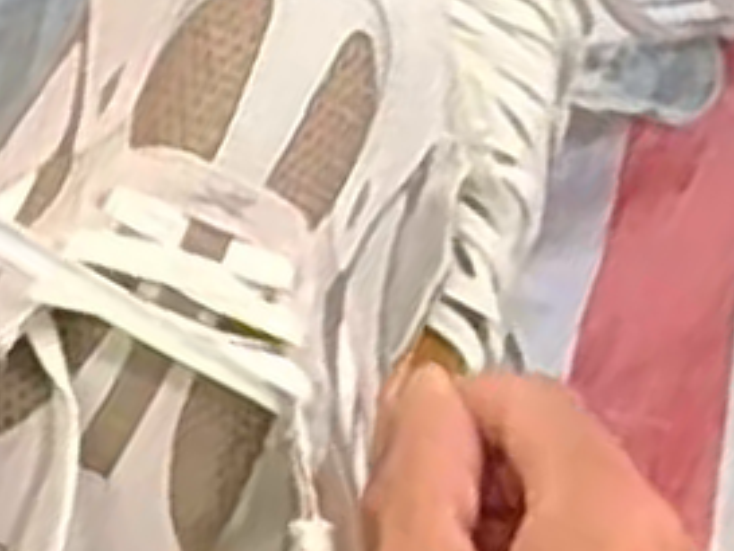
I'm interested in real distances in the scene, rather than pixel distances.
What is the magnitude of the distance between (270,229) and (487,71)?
15.2 centimetres

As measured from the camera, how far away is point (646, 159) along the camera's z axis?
0.921 m

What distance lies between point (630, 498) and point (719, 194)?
1.935 feet

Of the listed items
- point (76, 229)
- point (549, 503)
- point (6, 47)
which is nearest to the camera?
point (549, 503)

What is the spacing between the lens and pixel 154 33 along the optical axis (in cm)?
42.6

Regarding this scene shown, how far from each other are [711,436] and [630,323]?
67 mm

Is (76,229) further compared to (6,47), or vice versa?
(6,47)

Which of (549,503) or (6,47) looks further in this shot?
(6,47)

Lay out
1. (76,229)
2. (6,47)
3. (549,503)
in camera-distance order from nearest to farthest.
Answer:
(549,503), (76,229), (6,47)

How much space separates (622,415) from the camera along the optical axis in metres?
0.907

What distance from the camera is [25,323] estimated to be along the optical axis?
395 millimetres

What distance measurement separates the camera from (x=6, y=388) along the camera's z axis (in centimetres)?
40.9

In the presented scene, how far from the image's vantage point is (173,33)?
1.386 feet

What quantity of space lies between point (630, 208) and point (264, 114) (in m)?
0.527

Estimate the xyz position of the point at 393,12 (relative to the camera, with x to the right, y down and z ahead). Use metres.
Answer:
(0.006, -0.061, 0.431)

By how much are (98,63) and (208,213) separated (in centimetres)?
5.1

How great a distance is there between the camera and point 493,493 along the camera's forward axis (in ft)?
1.281

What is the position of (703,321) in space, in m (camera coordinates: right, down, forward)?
(0.164, 0.023, 0.922)

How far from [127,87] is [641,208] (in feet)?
1.732

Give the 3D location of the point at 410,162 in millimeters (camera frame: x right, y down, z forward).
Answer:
(10, -28, 456)

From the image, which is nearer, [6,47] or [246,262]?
[246,262]

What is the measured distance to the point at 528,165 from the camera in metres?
0.554

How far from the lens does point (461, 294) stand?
544mm
